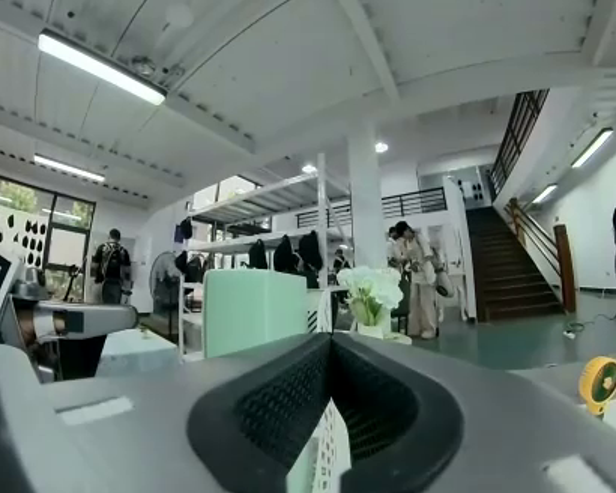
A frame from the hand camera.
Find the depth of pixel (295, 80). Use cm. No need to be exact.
179 cm
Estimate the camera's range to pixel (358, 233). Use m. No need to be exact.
1.84 m
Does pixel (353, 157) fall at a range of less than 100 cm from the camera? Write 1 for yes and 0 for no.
0
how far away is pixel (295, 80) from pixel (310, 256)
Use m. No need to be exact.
1.63 m
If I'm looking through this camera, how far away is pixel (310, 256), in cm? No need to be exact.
147 cm
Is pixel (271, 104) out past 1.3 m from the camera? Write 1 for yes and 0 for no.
1
